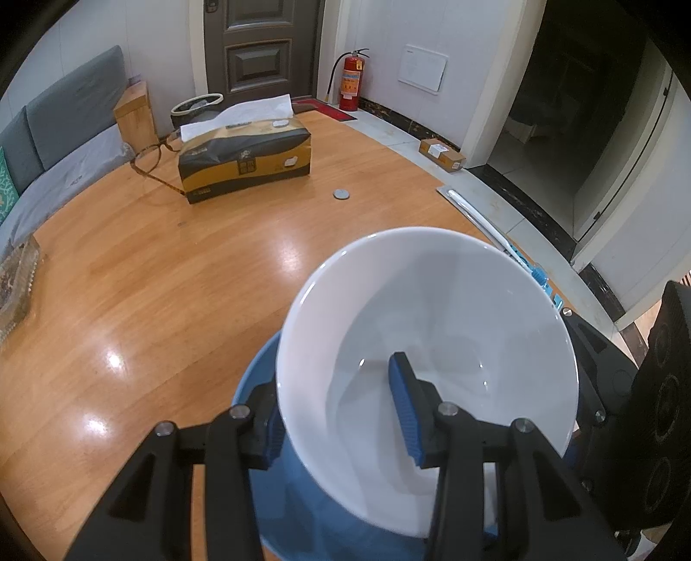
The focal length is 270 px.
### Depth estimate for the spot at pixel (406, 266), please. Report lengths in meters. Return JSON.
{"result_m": 0.109}

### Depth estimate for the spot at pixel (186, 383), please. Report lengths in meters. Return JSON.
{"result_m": 0.168}

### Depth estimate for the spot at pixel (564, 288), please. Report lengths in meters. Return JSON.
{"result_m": 0.942}

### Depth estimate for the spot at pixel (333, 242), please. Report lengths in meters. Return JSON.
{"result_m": 0.257}

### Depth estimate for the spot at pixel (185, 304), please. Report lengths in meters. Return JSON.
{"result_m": 0.203}

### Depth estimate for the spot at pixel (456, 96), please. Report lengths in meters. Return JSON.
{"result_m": 1.082}

